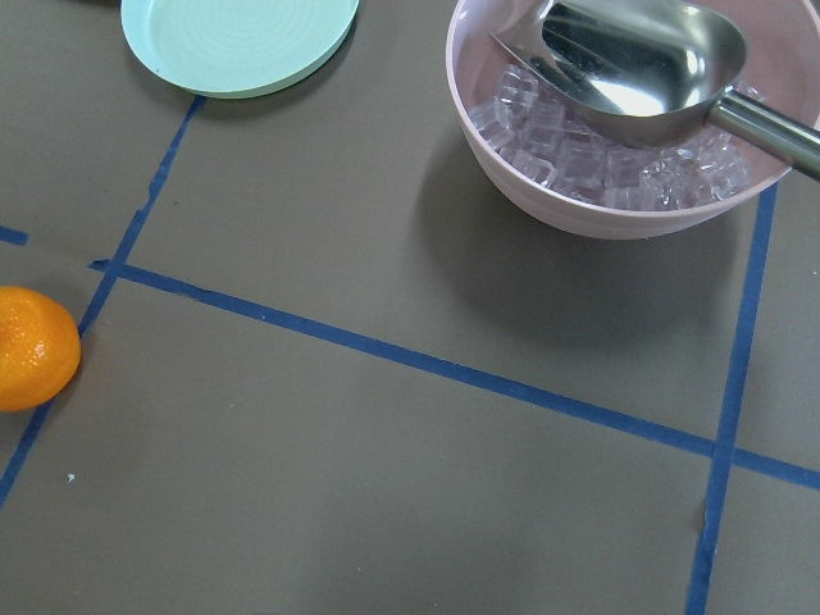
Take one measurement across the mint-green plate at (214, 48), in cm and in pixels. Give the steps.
True span ~ 15.5 cm
Edge pixels: (132, 49), (336, 49)
Span in pixels = 336 - 132 = 204 px
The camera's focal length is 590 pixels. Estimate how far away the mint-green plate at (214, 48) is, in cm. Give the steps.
Distance from the camera = focal length * true span / span in pixels = 590 * 15.5 / 204 = 44.8 cm
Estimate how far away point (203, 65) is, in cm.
44.5
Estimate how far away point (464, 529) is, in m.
0.34
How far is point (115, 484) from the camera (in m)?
0.36
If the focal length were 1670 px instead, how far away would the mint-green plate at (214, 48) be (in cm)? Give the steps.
Distance from the camera = focal length * true span / span in pixels = 1670 * 15.5 / 204 = 126.9 cm
